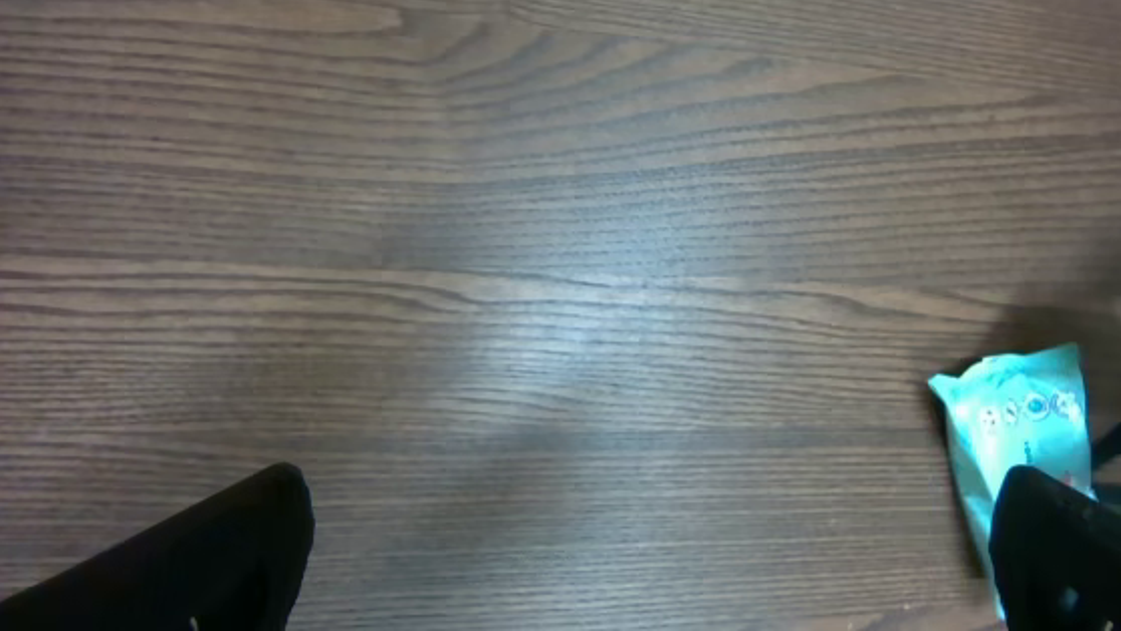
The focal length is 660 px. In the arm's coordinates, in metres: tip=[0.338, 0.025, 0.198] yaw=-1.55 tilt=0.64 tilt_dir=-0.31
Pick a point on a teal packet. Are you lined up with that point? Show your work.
Teal packet: at (1015, 398)
Going straight down, the gripper lands at: (530, 411)
Error right in the image ≈ 0.242 m
Error up in the image ≈ 0.006 m
Image right, in the arm's axes = (cos(yaw), sin(yaw)) = (cos(-1.55), sin(-1.55)) = (0.021, -1.000)
Image up, in the arm's axes = (-sin(yaw), cos(yaw)) = (1.000, 0.021)
Move = error right × image right + error up × image up = 0.242 × (0.021, -1.000) + 0.006 × (1.000, 0.021) = (0.011, -0.242) m
New position = tip + move = (0.338, 0.025) + (0.011, -0.242) = (0.349, -0.217) m
Distance to move = √(0.011² + (-0.242)²) = 0.242 m
Lined up (within 0.02 m)? 0.242 ≥ 0.02, so no
